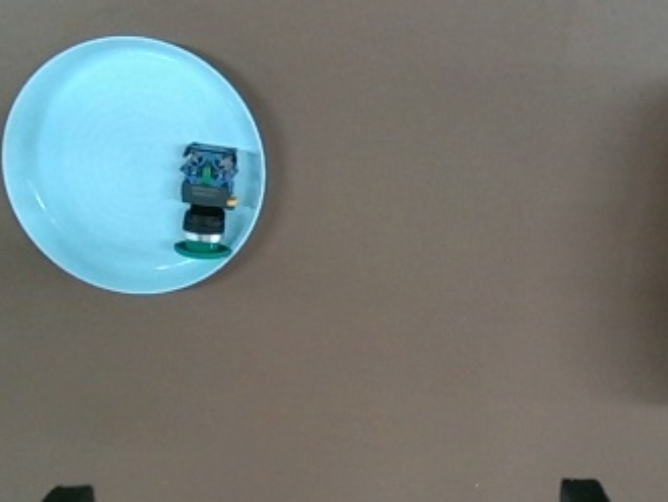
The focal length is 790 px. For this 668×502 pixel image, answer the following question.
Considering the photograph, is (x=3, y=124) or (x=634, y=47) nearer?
(x=634, y=47)

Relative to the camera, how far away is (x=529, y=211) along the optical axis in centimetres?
57.2

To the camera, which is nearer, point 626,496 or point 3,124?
point 3,124

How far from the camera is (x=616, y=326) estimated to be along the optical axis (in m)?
0.59

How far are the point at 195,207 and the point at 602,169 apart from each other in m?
0.29

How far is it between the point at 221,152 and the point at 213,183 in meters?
0.02

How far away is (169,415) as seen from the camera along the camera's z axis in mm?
635

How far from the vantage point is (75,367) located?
627mm

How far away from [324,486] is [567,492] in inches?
20.75

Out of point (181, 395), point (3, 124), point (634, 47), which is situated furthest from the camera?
point (181, 395)

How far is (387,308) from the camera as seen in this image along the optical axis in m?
0.60

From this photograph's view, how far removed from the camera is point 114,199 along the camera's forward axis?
22.96 inches

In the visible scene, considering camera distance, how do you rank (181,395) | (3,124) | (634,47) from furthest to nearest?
(181,395) → (3,124) → (634,47)

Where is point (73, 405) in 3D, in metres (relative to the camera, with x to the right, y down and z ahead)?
(-0.203, 0.120, 0.637)

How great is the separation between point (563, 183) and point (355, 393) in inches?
8.96

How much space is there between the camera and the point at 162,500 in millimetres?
658

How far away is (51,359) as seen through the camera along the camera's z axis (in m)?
0.63

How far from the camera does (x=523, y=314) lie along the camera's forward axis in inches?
23.44

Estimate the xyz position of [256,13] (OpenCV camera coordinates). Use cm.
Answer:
(-5.4, -16.6, 54.2)

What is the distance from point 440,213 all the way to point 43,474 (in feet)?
1.25

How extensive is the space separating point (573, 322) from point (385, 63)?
243mm

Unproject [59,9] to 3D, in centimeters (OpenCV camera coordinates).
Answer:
(-19.1, -16.9, 54.8)
